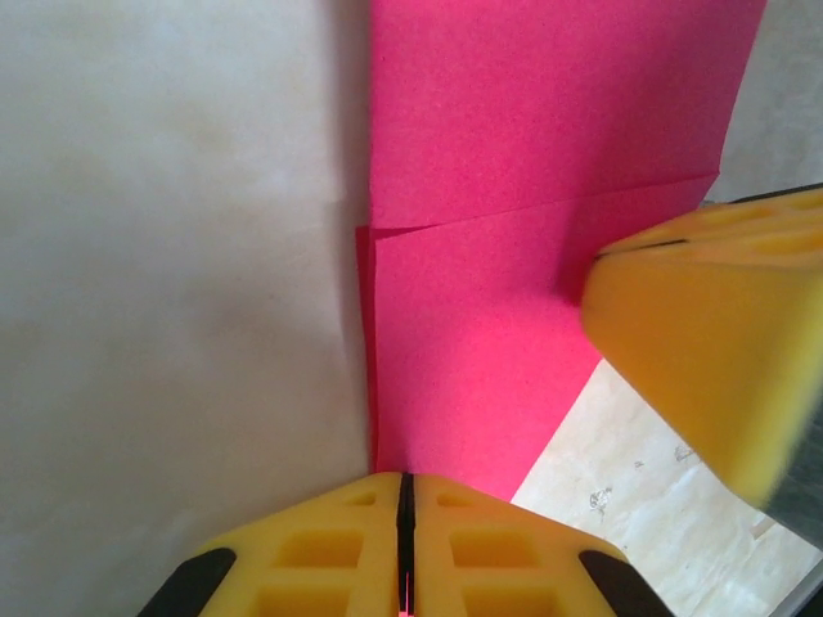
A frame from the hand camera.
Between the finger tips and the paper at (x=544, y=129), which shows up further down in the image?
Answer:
The finger tips
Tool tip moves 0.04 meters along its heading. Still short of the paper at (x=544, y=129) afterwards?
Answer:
No
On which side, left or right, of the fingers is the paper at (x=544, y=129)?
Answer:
Right
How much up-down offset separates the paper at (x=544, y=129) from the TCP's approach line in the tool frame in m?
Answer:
Up by 0.062 meters
